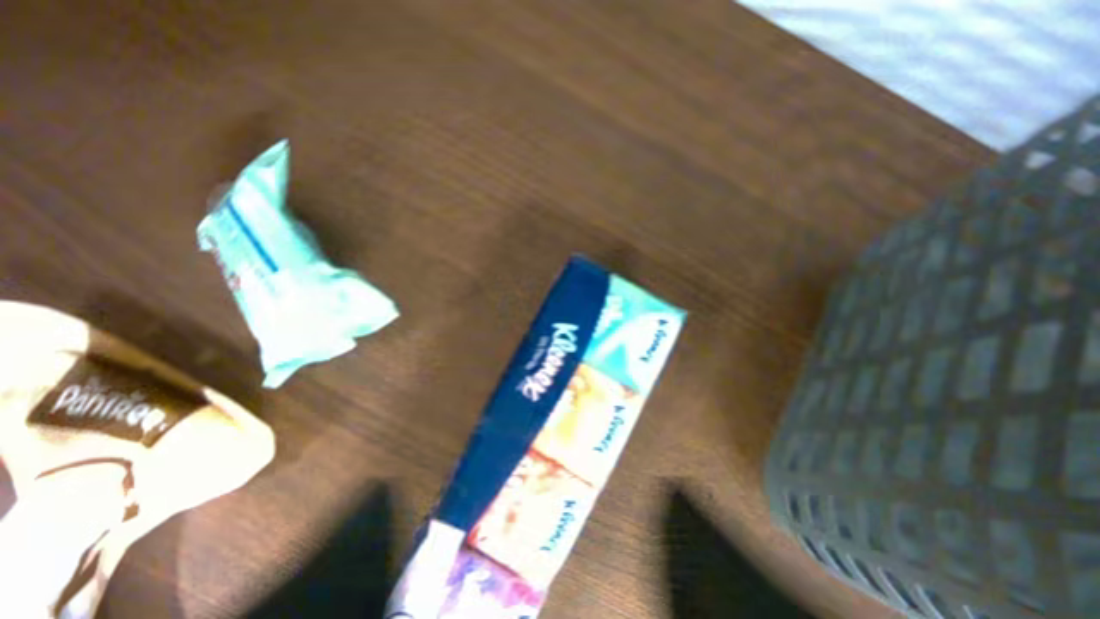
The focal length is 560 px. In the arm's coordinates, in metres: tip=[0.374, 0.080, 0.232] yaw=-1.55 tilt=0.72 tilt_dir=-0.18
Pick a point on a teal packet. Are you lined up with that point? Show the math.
Teal packet: at (311, 306)
Spot straight below the gripper: (482, 470)
Gap right in the image ≈ -0.090 m
Gap up in the image ≈ 0.081 m
Image right, in the arm's axes = (cos(yaw), sin(yaw)) = (cos(-1.55), sin(-1.55)) = (0.021, -1.000)
Image up, in the arm's axes = (-sin(yaw), cos(yaw)) = (1.000, 0.021)
Move = gap right · image right + gap up · image up = -0.090 · (0.021, -1.000) + 0.081 · (1.000, 0.021) = (0.079, 0.092) m
Target = tip + move = (0.374, 0.080) + (0.079, 0.092) = (0.453, 0.172) m
Distance to move = √(0.079² + 0.092²) = 0.121 m
Lined up (within 0.02 m)? 0.121 ≥ 0.02, so no
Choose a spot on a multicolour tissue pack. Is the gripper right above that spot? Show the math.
Multicolour tissue pack: at (547, 441)
Spot straight below the gripper: (482, 470)
Gap right in the image ≈ 0.032 m
Gap up in the image ≈ 0.015 m
Image right, in the arm's axes = (cos(yaw), sin(yaw)) = (cos(-1.55), sin(-1.55)) = (0.021, -1.000)
Image up, in the arm's axes = (-sin(yaw), cos(yaw)) = (1.000, 0.021)
Move = gap right · image right + gap up · image up = 0.032 · (0.021, -1.000) + 0.015 · (1.000, 0.021) = (0.016, -0.032) m
Target = tip + move = (0.374, 0.080) + (0.016, -0.032) = (0.390, 0.048) m
Distance to move = √(0.016² + (-0.032)²) = 0.036 m
Lined up (within 0.02 m)? 0.036 ≥ 0.02, so no
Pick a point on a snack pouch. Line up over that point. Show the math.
Snack pouch: at (128, 444)
Spot straight below the gripper: (482, 470)
Gap right in the image ≈ -0.168 m
Gap up in the image ≈ 0.010 m
Image right, in the arm's axes = (cos(yaw), sin(yaw)) = (cos(-1.55), sin(-1.55)) = (0.021, -1.000)
Image up, in the arm's axes = (-sin(yaw), cos(yaw)) = (1.000, 0.021)
Move = gap right · image right + gap up · image up = -0.168 · (0.021, -1.000) + 0.010 · (1.000, 0.021) = (0.006, 0.168) m
Target = tip + move = (0.374, 0.080) + (0.006, 0.168) = (0.380, 0.248) m
Distance to move = √(0.006² + 0.168²) = 0.168 m
Lined up before the move (within 0.02 m)? 0.168 ≥ 0.02, so no
